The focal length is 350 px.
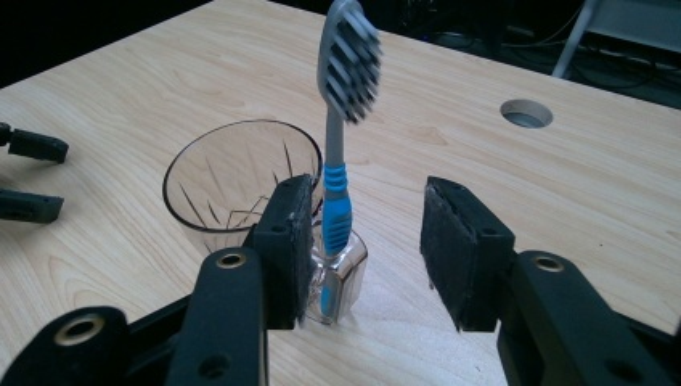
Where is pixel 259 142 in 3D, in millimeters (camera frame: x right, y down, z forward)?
(-47, -29, 203)

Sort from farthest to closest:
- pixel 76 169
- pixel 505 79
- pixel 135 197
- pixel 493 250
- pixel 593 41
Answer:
pixel 593 41 → pixel 505 79 → pixel 76 169 → pixel 135 197 → pixel 493 250

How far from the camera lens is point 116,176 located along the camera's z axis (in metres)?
0.320

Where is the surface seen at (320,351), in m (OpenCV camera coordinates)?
(-0.012, 0.094, 0.207)

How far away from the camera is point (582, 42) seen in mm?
1768

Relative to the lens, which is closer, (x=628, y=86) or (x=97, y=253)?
(x=97, y=253)

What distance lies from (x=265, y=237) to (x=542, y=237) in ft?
0.801

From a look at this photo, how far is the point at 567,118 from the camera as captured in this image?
1.135 ft

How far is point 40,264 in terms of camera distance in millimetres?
259

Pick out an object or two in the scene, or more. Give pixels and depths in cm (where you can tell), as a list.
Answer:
- toothbrush [336,176]: 12.6 cm
- clear cut-glass tumbler [233,172]

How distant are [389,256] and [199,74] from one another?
34.2cm

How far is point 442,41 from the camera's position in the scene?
1854mm

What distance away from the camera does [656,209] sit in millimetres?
266

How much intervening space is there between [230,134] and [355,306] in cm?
13.1

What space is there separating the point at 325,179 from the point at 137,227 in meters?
0.220

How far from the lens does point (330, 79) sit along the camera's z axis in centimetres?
9.4

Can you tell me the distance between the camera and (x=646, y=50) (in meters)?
1.669

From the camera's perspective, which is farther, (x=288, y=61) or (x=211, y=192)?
(x=288, y=61)
